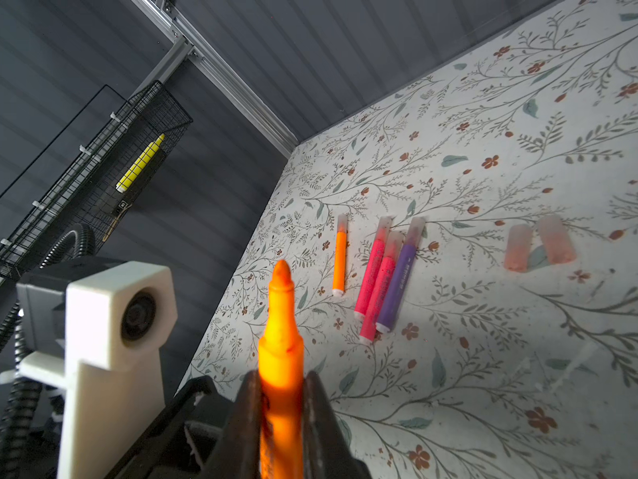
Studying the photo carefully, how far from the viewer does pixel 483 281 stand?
0.268 meters

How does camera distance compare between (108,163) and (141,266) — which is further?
(108,163)

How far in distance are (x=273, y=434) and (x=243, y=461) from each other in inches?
1.12

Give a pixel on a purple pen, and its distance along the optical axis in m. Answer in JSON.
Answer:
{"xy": [397, 282], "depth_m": 0.311}

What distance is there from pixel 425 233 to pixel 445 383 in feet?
0.500

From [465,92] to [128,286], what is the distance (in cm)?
48.0

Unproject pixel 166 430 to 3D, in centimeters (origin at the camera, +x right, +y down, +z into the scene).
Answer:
(-6.9, 8.1, 11.5)

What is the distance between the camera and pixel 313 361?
1.131 feet

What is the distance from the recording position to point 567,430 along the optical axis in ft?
0.634

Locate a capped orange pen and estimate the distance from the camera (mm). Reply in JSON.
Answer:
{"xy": [340, 266], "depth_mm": 386}

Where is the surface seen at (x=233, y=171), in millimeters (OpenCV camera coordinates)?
(-237, -174, 703)

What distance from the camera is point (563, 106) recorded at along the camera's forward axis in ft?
1.010

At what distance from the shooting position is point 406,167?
0.418 meters

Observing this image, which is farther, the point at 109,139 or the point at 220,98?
the point at 220,98

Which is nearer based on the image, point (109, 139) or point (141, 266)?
point (141, 266)

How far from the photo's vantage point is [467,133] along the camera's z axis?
1.230 feet

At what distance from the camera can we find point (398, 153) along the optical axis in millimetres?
447

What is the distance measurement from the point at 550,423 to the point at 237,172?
696mm

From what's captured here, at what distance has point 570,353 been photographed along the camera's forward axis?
211mm
